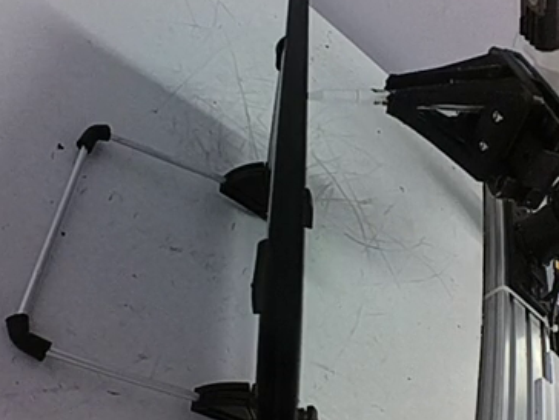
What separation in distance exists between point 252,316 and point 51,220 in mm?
135

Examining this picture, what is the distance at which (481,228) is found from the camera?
597mm

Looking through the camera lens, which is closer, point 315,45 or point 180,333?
point 180,333

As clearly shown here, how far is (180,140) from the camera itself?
37.5 centimetres

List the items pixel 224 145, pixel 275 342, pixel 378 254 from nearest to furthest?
pixel 275 342 < pixel 224 145 < pixel 378 254

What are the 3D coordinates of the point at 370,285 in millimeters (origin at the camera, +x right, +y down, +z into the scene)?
(73, 60, 412)

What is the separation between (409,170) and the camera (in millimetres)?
569

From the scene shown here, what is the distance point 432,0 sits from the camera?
2.126 ft

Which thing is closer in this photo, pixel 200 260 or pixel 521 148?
pixel 521 148

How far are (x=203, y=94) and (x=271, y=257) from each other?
363 millimetres

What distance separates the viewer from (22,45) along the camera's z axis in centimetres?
33.0

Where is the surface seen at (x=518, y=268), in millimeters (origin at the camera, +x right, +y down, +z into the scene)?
(273, 70, 556)

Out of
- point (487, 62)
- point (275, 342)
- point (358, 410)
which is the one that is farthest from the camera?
point (358, 410)

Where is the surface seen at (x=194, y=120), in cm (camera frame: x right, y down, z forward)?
(-6.6, -6.9, 39.7)

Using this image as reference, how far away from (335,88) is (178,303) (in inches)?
14.09

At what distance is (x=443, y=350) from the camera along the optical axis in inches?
16.47

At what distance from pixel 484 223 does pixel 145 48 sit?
44.3cm

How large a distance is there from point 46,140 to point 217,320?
153mm

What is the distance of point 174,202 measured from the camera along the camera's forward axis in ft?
1.110

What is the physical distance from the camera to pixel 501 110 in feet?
0.919

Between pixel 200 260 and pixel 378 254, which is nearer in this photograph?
pixel 200 260

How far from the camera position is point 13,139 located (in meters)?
0.287

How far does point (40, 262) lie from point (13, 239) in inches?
0.78
